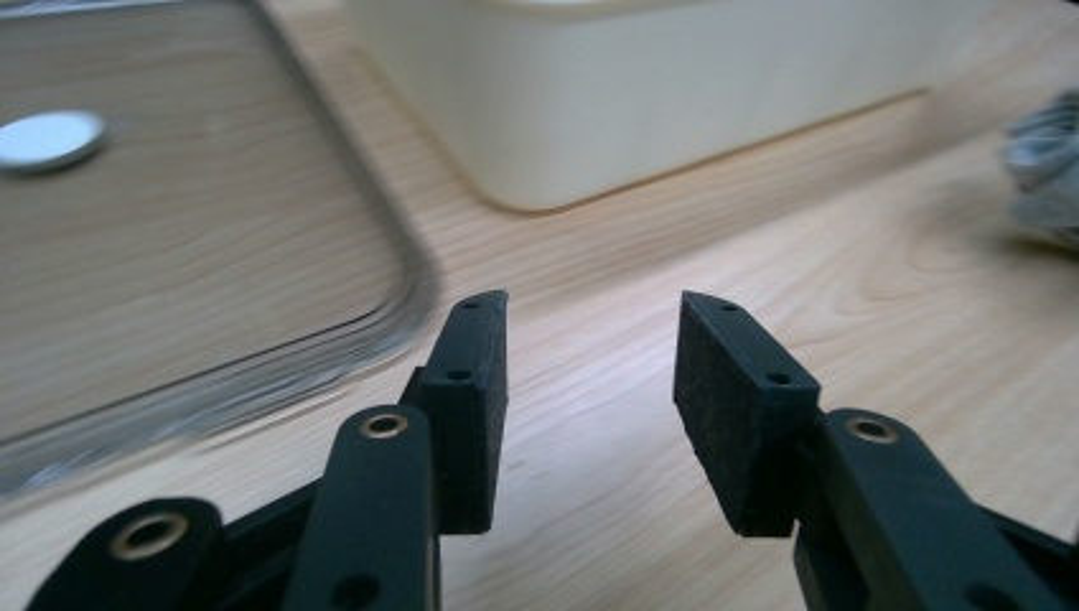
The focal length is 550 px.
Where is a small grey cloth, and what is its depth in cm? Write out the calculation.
Location: (1044, 133)
Edges: (1040, 110), (1040, 227)
Span in pixels = 227 - 110 = 117 px
Real span: about 3.8 cm
Distance = focal length * real span / span in pixels = 550 * 3.8 / 117 = 17.9 cm
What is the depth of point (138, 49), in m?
0.27
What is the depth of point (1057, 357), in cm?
17.4
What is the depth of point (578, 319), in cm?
17.1
